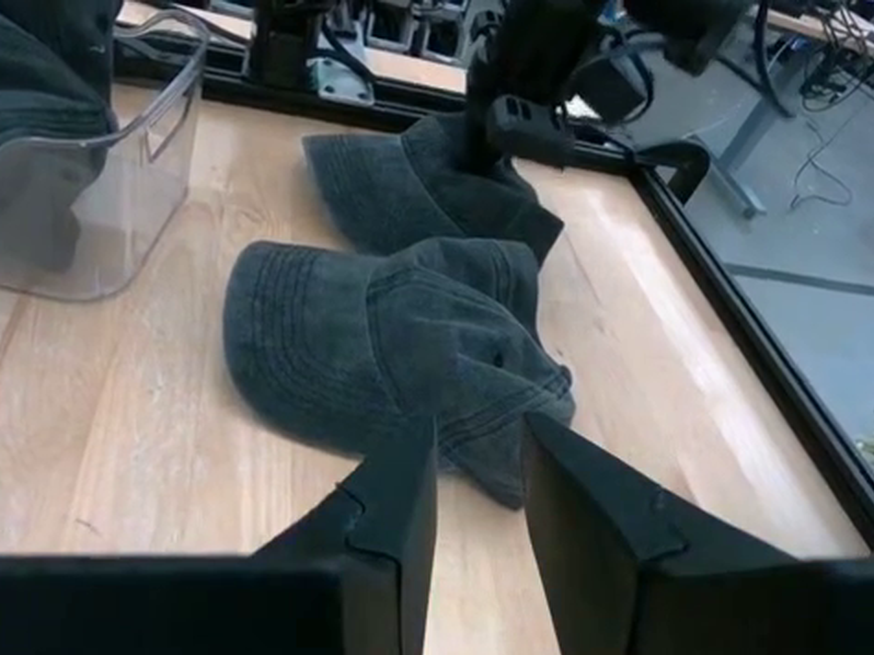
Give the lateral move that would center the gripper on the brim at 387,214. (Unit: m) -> Left 0.032 m
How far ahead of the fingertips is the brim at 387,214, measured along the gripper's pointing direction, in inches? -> 12.6 in
